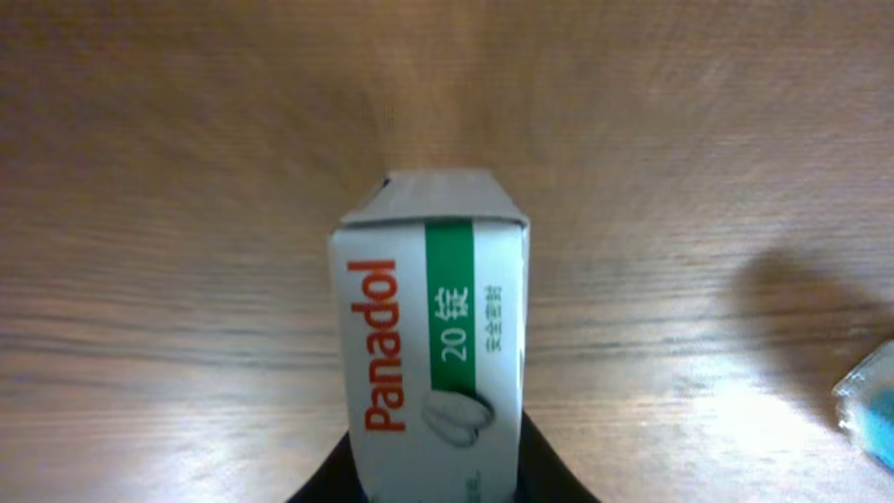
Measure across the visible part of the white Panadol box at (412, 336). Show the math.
Actual size: about 2.3 cm
Edges: (340, 336), (524, 336)
Size in the image = 524 - 340 = 184 px
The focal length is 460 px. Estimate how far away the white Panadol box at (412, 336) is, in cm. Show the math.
Depth = focal length * actual size / size in the image = 460 * 2.3 / 184 = 5.8 cm
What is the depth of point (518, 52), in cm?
12.0
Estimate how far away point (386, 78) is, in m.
0.121
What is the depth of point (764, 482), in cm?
15.8
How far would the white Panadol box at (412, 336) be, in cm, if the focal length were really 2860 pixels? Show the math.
Depth = focal length * actual size / size in the image = 2860 * 2.3 / 184 = 35.7 cm
